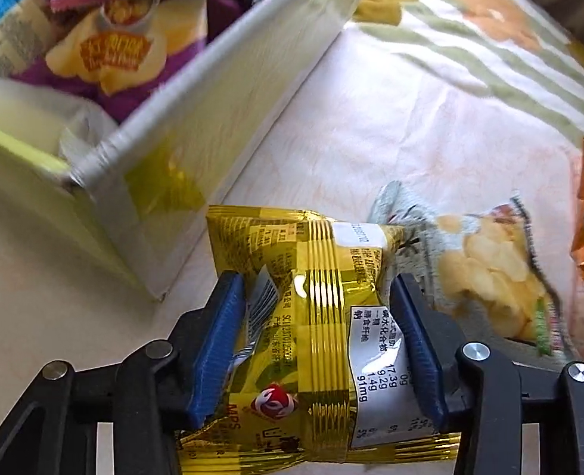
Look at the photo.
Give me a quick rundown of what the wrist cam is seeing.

A two-fingered gripper is positioned at a shiny wrapped packet lying on a pale surface. Another crinkled packet lies behind it to the right, and an open box with colourful packaging inside is at the upper left. There are green stripes on the surface toward the upper right.

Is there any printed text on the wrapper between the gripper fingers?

Yes, there is small dark printing on a white panel of the wrapper.

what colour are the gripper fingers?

The gripper fingers are black.

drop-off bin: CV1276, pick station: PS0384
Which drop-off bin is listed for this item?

The drop-off bin is CV1276.

I'd like the distance from the camera to the box at (224, 110). In m, please.

Around 0.118 meters

